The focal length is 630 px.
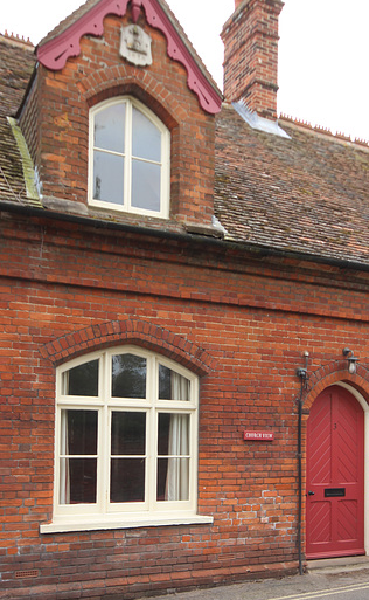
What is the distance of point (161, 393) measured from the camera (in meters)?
8.37

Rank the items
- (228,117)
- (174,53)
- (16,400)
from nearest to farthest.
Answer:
1. (16,400)
2. (174,53)
3. (228,117)

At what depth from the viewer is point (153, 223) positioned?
8284 millimetres

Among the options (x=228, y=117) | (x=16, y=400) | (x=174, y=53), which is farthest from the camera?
(x=228, y=117)

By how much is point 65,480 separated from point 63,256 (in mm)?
2672

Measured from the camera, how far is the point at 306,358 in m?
9.31

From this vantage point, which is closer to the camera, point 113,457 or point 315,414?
point 113,457

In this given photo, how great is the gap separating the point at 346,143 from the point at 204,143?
7830 millimetres

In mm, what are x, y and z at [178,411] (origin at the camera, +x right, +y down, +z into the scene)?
(-85, 1465, 8427)

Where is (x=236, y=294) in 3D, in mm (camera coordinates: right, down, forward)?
(720, -82, 8798)

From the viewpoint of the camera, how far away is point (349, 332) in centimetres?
980

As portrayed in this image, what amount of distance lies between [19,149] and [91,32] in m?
1.83

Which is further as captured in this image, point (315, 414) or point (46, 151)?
point (315, 414)

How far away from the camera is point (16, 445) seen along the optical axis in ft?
23.5

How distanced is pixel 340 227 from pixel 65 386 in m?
5.59

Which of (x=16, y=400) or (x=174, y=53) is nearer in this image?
(x=16, y=400)

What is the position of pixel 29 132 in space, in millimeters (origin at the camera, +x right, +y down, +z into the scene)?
(-2103, -2269, 8573)

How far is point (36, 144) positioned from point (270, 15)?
896 cm

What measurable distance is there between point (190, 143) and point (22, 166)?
232cm

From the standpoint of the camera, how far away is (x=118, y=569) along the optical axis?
24.9 feet

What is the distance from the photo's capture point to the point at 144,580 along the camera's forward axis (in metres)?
7.70

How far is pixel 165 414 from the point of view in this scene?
8.37 m

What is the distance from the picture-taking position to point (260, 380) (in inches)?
351
